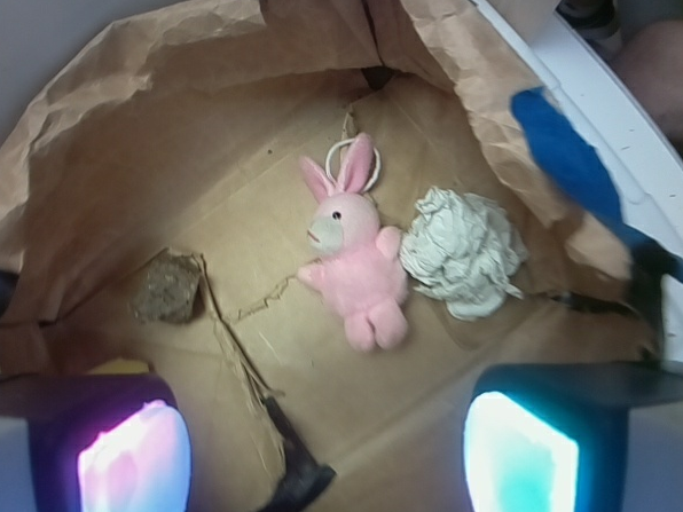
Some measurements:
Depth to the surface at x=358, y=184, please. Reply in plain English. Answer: Approximately 0.203 meters.
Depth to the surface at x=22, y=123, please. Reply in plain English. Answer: Approximately 0.130 meters.
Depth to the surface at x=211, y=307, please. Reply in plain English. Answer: Approximately 0.209 meters.
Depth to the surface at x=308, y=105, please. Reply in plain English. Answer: Approximately 0.224 meters.
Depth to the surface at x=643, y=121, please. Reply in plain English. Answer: Approximately 0.236 meters.
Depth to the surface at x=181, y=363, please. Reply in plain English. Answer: Approximately 0.207 meters.
